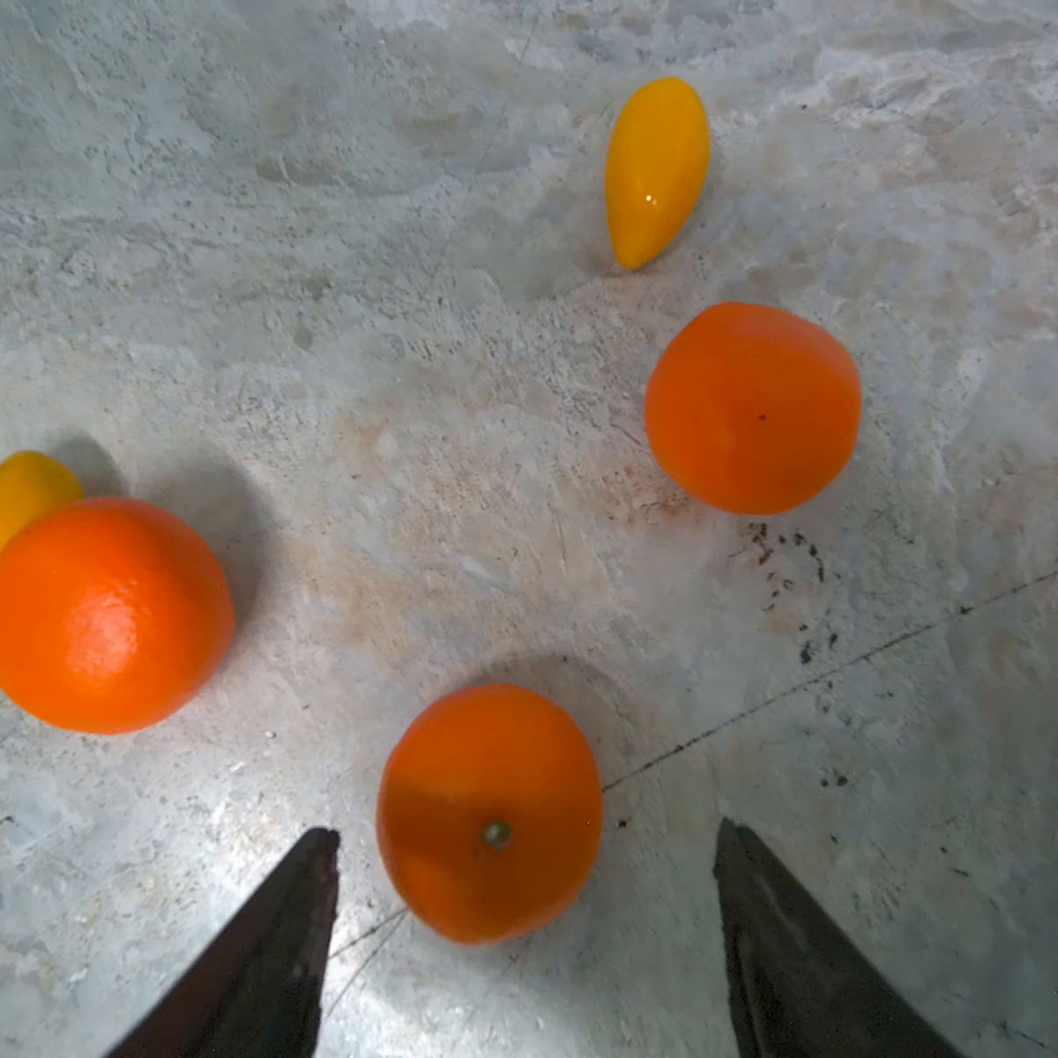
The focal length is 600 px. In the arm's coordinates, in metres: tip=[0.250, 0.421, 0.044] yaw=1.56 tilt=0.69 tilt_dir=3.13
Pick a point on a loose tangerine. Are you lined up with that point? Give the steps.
Loose tangerine: at (493, 817)
Spot straight below the gripper: (518, 846)
Gap right in the image ≈ -0.004 m
Gap up in the image ≈ 0.004 m
Image right, in the arm's axes = (cos(yaw), sin(yaw)) = (cos(1.56), sin(1.56)) = (0.011, 1.000)
Image up, in the arm's axes = (-sin(yaw), cos(yaw)) = (-1.000, 0.011)
Move = gap right × image right + gap up × image up = -0.004 × (0.011, 1.000) + 0.004 × (-1.000, 0.011) = (-0.004, -0.004) m
Target = tip + move = (0.250, 0.421) + (-0.004, -0.004) = (0.246, 0.417) m
Distance to move = √((-0.004)² + (-0.004)²) = 0.006 m
Lined up (within 0.02 m)? 0.006 < 0.02, so yes
